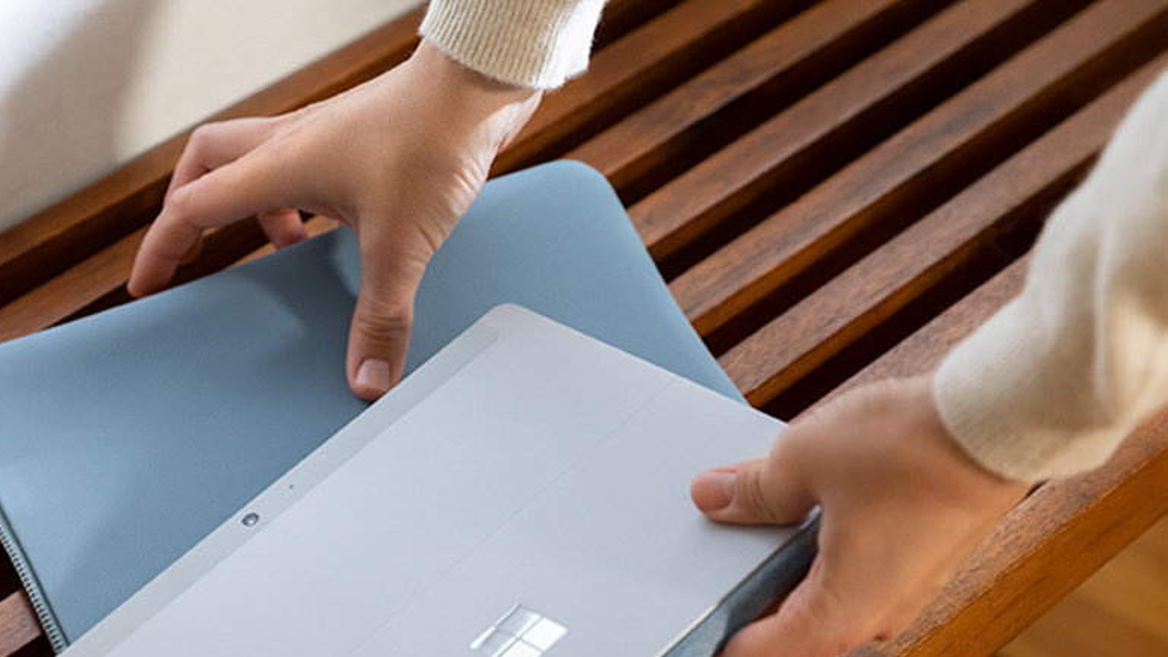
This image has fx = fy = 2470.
Depth reading at the ribbed cuff seen at (1017, 403) in centimeters? Just the number.
=> 78.8
Find the depth of the light blue laptop sleeve seen at (260, 379). Use centimeters. Just the number.
=> 96.5
Depth estimate for the spot at (946, 130), please. Use centimeters. Just the number.
=> 107.3
So how far away from us is the spot at (15, 35) in this picture in centimeters? Just the number.
=> 102.2
Guess how far the spot at (500, 43) is from the lens. Use centimeters. Just the number.
=> 95.2
Quick sanity check: the spot at (168, 547) more than 200 cm out from the camera?
=> Nope
